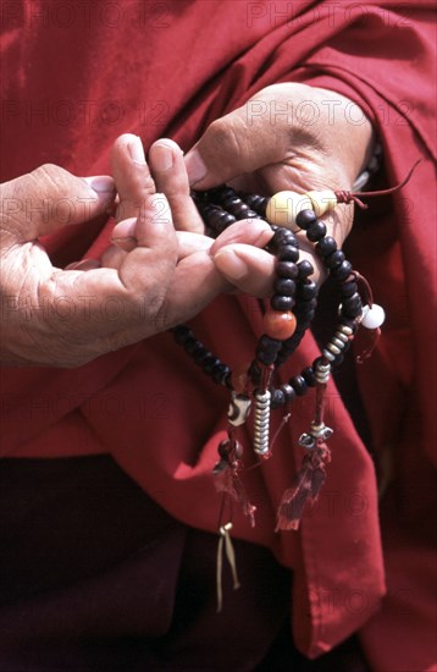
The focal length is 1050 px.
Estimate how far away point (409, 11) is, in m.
0.77
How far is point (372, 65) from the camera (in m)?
0.75
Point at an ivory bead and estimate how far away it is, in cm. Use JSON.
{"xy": [287, 209], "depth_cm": 64.9}
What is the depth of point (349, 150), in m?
0.72
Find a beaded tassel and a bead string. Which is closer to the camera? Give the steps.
Beaded tassel: pixel (310, 461), depth: about 71.2 cm
Bead string: pixel (280, 340), depth: about 63.3 cm
Depths: 63.3 < 71.2
Closer to the camera: bead string
